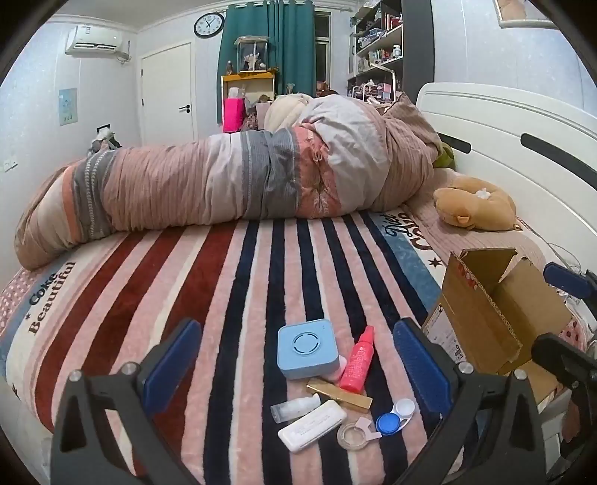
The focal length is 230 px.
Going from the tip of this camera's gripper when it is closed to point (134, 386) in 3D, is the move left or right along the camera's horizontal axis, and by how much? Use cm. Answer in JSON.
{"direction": "left", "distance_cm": 5.7}

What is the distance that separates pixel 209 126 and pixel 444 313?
10.490 feet

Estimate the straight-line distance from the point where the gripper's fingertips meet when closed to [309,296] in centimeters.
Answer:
28.9

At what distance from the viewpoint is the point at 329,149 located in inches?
21.54

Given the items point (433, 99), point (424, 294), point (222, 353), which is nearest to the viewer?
point (222, 353)

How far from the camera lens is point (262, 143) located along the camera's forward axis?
572 mm

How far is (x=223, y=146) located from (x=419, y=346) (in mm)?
627

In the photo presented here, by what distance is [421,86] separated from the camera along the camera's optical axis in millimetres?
1053

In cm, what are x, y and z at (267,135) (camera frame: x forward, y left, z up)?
(59.7, 8.8, 33.9)

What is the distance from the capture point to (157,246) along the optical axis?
0.52 m

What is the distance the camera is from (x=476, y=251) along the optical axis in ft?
0.77

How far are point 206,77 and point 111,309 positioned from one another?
3.09m

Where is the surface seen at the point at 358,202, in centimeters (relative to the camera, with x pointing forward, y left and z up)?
(63.7, -17.6, 14.4)

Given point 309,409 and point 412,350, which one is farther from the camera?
point 309,409

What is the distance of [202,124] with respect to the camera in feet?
8.24

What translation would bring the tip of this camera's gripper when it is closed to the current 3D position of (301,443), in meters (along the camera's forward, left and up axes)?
(0.060, -0.004, -0.180)

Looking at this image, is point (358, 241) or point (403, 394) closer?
point (403, 394)

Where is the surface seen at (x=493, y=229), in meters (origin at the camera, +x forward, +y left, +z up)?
(0.451, -0.534, 0.063)

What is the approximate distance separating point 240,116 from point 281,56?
953 mm

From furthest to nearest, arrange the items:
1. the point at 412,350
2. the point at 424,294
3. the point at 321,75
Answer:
the point at 321,75, the point at 424,294, the point at 412,350

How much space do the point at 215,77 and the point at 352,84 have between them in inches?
68.24

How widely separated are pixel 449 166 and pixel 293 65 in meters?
2.33

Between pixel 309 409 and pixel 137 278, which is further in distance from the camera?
pixel 137 278

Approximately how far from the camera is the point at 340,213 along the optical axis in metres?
0.66

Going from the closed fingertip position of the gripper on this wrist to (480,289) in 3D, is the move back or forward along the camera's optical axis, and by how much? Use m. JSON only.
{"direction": "forward", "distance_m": 0.048}

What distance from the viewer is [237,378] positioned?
273 mm

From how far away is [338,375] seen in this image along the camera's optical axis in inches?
10.79
